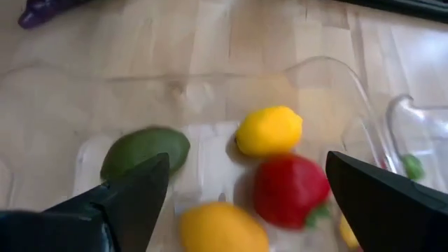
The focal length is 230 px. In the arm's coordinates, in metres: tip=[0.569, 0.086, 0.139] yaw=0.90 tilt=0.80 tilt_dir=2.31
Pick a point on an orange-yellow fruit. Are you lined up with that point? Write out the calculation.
Orange-yellow fruit: pixel (217, 227)
Where the gripper would land, going straight down: (213, 199)
Error right in the image ~ -0.002 m
Error up in the image ~ -0.027 m
Image right, in the arm's axes = (cos(yaw), sin(yaw)) = (cos(0.90), sin(0.90)) = (0.622, 0.783)
Image up, in the arm's axes = (-sin(yaw), cos(yaw)) = (-0.783, 0.622)
Move = error right * image right + error up * image up = -0.002 * (0.622, 0.783) + (-0.027) * (-0.783, 0.622) = (0.020, -0.018) m
New position = tip + move = (0.569, 0.086) + (0.020, -0.018) = (0.589, 0.068) m
Distance to move = sqrt(0.020**2 + (-0.018)**2) = 0.027 m
Lined up (within 0.02 m)? 0.027 >= 0.02, so no
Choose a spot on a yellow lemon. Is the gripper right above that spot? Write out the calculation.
Yellow lemon: pixel (270, 130)
Where the gripper would land, going straight down: (213, 199)
Error right in the image ~ 0.046 m
Error up in the image ~ 0.055 m
Image right, in the arm's axes = (cos(yaw), sin(yaw)) = (cos(0.90), sin(0.90)) = (0.622, 0.783)
Image up, in the arm's axes = (-sin(yaw), cos(yaw)) = (-0.783, 0.622)
Move = error right * image right + error up * image up = 0.046 * (0.622, 0.783) + 0.055 * (-0.783, 0.622) = (-0.014, 0.070) m
New position = tip + move = (0.569, 0.086) + (-0.014, 0.070) = (0.555, 0.156) m
Distance to move = sqrt((-0.014)**2 + 0.070**2) = 0.071 m
Lined up (within 0.02 m)? 0.071 >= 0.02, so no
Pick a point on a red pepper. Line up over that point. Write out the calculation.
Red pepper: pixel (291, 191)
Where the gripper would land, going straight down: (213, 199)
Error right in the image ~ 0.055 m
Error up in the image ~ -0.001 m
Image right, in the arm's axes = (cos(yaw), sin(yaw)) = (cos(0.90), sin(0.90)) = (0.622, 0.783)
Image up, in the arm's axes = (-sin(yaw), cos(yaw)) = (-0.783, 0.622)
Move = error right * image right + error up * image up = 0.055 * (0.622, 0.783) + (-0.001) * (-0.783, 0.622) = (0.035, 0.042) m
New position = tip + move = (0.569, 0.086) + (0.035, 0.042) = (0.604, 0.128) m
Distance to move = sqrt(0.035**2 + 0.042**2) = 0.055 m
Lined up before moving (within 0.02 m)? 0.055 >= 0.02, so no
